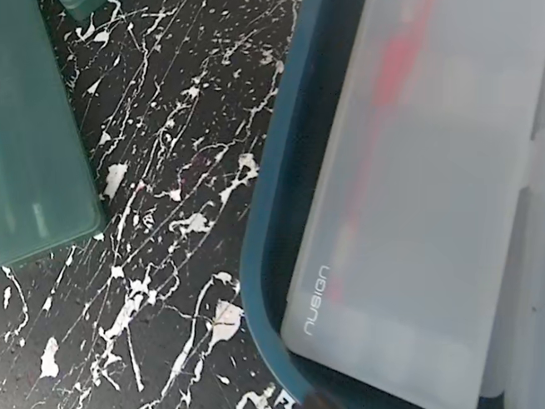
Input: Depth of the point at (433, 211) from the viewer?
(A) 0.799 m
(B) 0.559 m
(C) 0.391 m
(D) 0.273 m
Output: (D) 0.273 m
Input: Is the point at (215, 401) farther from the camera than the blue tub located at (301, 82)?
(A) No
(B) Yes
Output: (B) Yes
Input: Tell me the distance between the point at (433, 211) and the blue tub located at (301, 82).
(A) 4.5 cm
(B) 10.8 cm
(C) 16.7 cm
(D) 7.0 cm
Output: (D) 7.0 cm
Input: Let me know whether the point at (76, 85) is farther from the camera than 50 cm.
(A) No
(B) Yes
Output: (A) No
